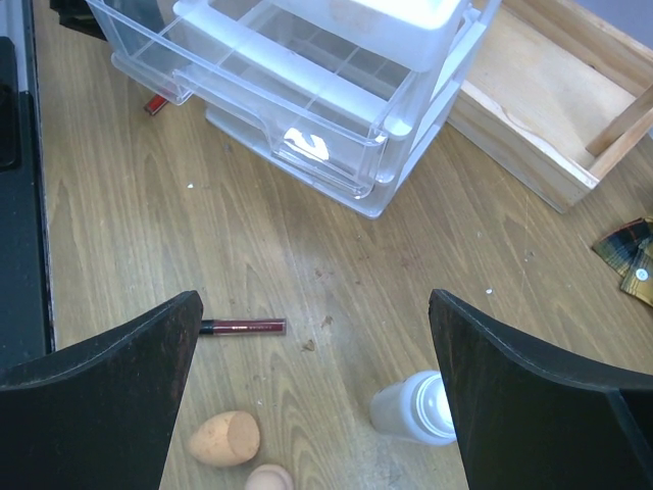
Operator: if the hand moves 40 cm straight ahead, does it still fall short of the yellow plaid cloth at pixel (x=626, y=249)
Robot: Nope
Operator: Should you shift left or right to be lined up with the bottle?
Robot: right
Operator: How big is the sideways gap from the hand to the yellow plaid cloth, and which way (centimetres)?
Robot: right: 32.4
